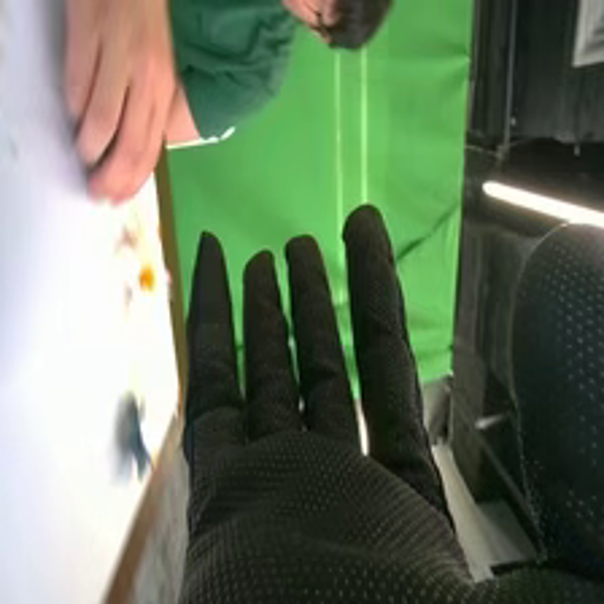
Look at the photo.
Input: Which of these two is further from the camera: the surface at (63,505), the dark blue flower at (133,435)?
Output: dark blue flower at (133,435)
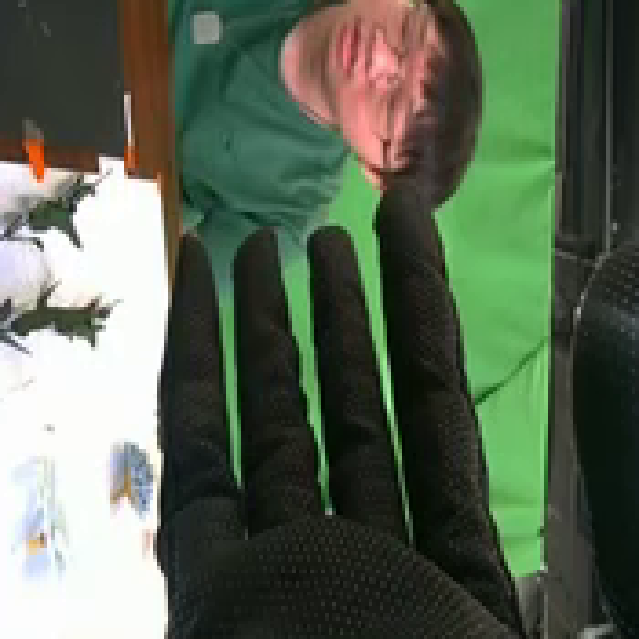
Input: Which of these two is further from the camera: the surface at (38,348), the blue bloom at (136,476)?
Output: blue bloom at (136,476)
